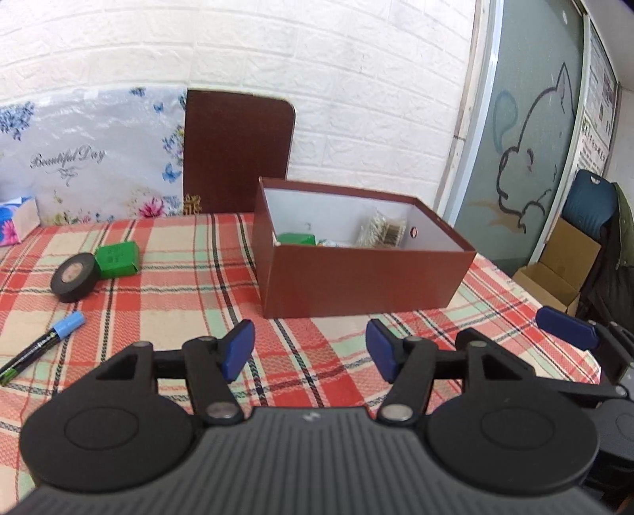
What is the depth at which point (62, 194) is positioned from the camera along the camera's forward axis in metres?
0.406

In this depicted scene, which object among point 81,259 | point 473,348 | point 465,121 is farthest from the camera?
point 465,121

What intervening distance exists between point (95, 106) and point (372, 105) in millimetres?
569

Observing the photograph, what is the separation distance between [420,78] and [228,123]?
47.6 centimetres

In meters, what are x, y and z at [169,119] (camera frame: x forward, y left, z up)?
(0.439, 0.246, 0.239)

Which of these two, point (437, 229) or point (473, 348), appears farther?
point (437, 229)

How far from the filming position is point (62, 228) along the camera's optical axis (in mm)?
403

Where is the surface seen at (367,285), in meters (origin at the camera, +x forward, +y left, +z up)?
(0.340, -0.068, -0.035)

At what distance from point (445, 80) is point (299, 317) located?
709 mm

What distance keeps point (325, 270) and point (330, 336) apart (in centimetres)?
7.8

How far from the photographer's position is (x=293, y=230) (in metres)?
0.481

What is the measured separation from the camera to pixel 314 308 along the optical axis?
0.343 m

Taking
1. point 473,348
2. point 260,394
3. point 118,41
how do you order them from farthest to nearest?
point 118,41 > point 260,394 > point 473,348

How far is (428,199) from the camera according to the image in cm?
79.8

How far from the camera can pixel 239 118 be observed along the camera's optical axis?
49.0 cm

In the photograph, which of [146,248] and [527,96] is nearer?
[146,248]

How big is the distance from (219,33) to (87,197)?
389 millimetres

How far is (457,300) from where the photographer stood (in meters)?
0.438

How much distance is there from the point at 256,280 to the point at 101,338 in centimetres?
21.5

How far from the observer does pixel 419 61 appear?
569mm

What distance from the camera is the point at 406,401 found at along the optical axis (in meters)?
0.063

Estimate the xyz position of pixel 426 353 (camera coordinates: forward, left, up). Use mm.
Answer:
(87, -38, -32)
